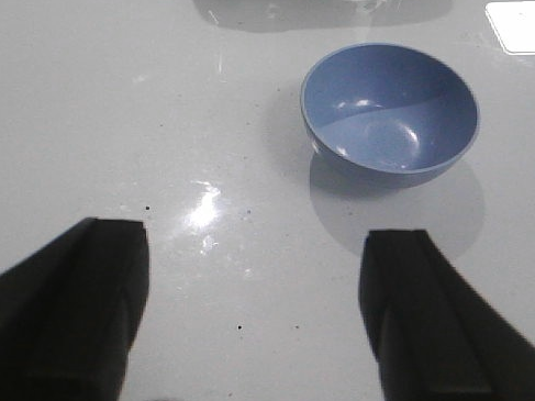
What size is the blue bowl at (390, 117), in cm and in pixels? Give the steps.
True size ≈ 13.2 cm
Edge pixels: (302, 89), (473, 140)
Apparent size = √((473 - 302)² + (140 - 89)²) = 178 px
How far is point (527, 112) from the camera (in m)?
0.480
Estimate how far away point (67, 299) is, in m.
0.089
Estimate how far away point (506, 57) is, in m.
0.525
